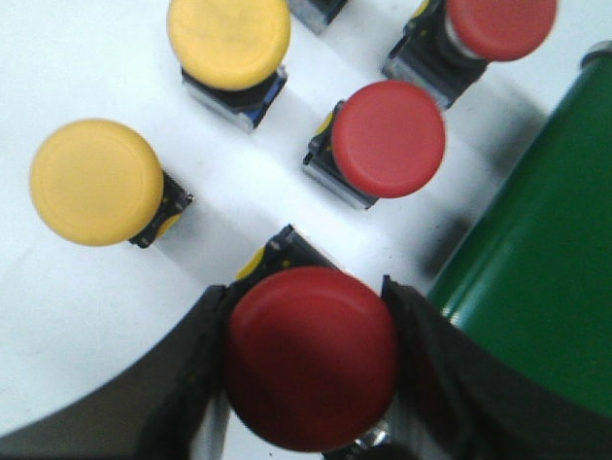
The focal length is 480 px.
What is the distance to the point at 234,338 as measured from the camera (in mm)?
104

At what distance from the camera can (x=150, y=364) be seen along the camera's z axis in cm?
8.2

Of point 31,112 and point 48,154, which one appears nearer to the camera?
point 48,154

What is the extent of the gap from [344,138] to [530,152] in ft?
0.244

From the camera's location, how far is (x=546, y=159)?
0.170m

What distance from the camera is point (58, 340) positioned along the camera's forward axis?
0.711 feet

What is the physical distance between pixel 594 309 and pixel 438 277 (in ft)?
0.175

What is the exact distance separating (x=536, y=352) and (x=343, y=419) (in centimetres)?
9.7

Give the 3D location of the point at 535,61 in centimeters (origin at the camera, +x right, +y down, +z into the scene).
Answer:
(11.7, -8.5, 24.0)

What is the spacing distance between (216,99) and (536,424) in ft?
0.547

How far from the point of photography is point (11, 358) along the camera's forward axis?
8.44 inches

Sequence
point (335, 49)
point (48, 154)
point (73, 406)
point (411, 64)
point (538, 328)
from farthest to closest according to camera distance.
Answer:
point (335, 49), point (411, 64), point (538, 328), point (48, 154), point (73, 406)

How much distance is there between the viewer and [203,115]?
0.724 feet

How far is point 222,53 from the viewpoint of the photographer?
14.7cm

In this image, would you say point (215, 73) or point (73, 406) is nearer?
point (73, 406)

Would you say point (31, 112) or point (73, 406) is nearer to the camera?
point (73, 406)

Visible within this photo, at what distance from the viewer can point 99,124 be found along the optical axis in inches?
5.65

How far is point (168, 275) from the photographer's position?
22.1 centimetres

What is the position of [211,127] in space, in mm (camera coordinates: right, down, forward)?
(-44, -48, 221)

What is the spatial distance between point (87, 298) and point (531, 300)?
0.183 meters

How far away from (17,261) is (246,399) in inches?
6.35

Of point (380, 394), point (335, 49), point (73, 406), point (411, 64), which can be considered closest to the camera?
point (73, 406)

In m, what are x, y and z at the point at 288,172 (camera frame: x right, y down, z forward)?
(-0.009, -0.027, 0.226)
